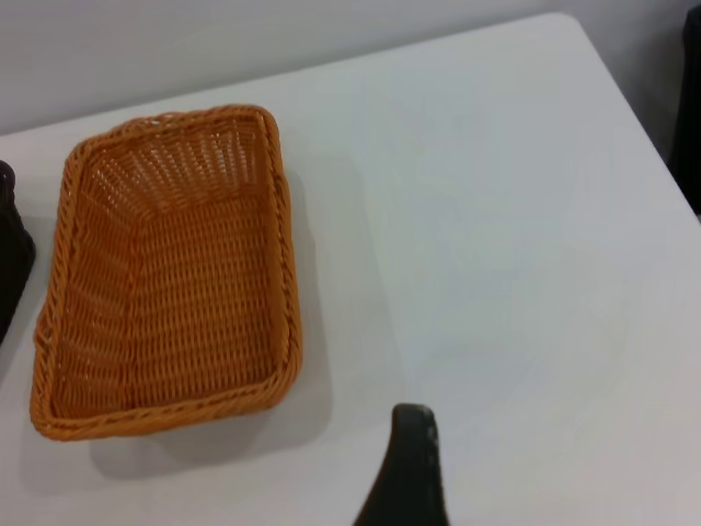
Is it the case that pixel (449,110) is closer to the camera than pixel (48,477)?
Answer:
No
what depth is the brown basket at (163,269) at
Answer:
0.616 m
Which is further off, pixel (417,460) or pixel (154,476)?
Answer:
Pixel (154,476)
distance camera pixel (35,293)
Answer:
0.631 m
